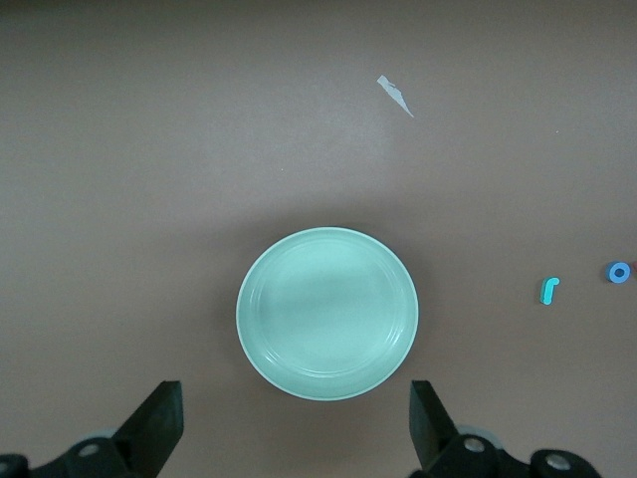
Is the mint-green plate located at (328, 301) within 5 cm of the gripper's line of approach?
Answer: yes
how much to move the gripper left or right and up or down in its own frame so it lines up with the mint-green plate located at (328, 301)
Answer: right: 1.8 cm, then down: 2.8 cm
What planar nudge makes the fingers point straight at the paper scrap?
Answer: right: 7.5 cm, then up: 20.9 cm
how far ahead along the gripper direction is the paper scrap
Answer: around 25.8 cm
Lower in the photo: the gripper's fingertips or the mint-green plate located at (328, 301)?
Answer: the gripper's fingertips
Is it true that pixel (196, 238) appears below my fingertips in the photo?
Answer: no
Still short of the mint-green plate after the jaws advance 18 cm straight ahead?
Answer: yes
